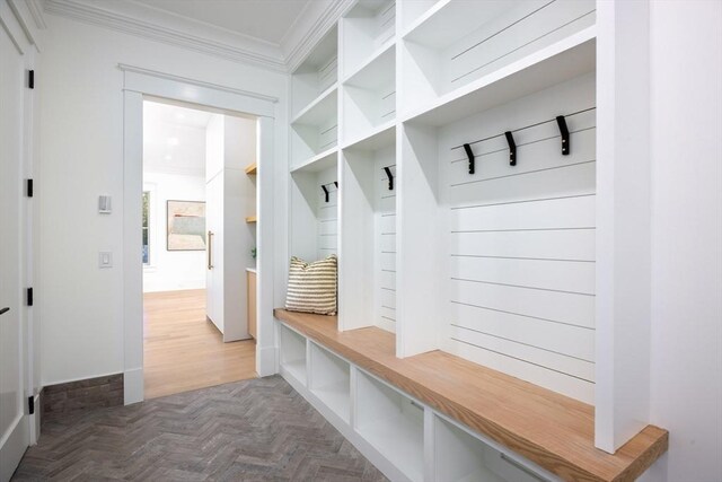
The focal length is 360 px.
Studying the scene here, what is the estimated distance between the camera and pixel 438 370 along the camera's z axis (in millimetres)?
1601

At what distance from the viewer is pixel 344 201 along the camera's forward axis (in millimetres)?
2314

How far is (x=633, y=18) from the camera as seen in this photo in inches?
41.0

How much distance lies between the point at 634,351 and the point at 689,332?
0.52ft

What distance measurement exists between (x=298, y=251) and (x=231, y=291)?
1.52 metres

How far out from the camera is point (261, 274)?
303 centimetres

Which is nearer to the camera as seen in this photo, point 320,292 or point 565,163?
point 565,163

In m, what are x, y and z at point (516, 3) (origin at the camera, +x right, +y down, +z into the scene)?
(0.65, -0.99, 1.52)

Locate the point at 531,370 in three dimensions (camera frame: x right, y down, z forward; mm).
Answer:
(691, 525, 1466)

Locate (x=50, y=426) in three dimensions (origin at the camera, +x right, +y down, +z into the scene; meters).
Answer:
(-1.89, 1.13, 2.21)

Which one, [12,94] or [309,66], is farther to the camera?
[309,66]

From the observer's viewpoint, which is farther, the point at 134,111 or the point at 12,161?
the point at 134,111

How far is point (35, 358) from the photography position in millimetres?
2156

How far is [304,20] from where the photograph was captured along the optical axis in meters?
2.65

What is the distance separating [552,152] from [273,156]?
229 centimetres

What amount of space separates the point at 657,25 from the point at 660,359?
996 mm

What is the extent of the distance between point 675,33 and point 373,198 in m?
1.64

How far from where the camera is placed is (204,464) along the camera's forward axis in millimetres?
1847

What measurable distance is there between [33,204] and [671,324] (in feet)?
9.86

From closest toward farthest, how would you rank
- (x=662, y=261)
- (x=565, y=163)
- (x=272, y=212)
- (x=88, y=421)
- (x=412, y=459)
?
(x=662, y=261)
(x=565, y=163)
(x=412, y=459)
(x=88, y=421)
(x=272, y=212)

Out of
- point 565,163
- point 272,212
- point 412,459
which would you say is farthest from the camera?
point 272,212

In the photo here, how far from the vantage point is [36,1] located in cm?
206

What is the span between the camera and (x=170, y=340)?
415 cm
